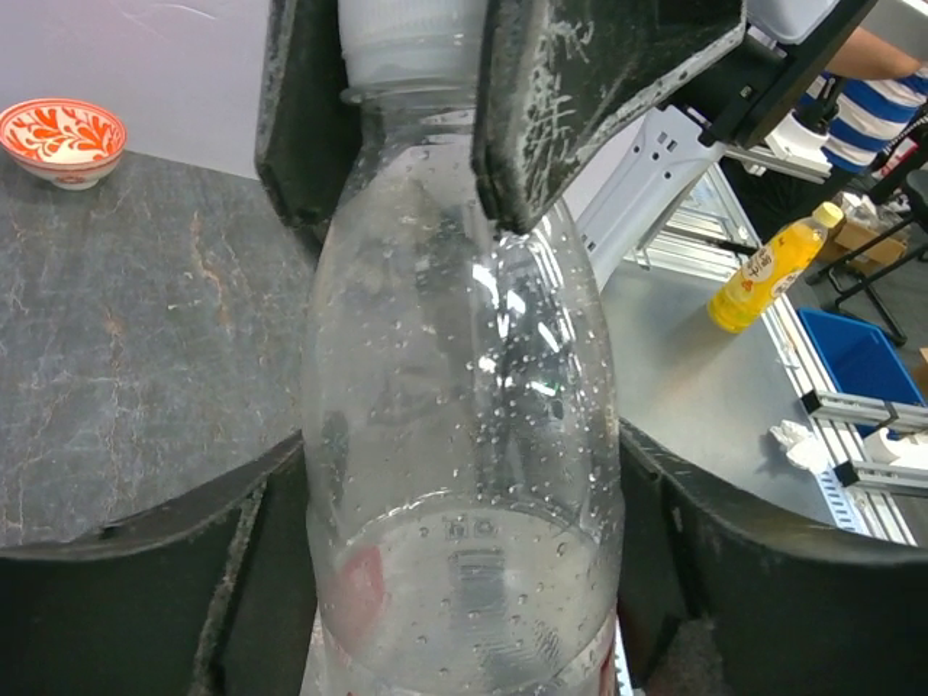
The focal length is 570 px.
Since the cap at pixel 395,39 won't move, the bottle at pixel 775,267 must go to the left in the image to meet it.
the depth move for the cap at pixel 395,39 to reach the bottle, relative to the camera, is farther
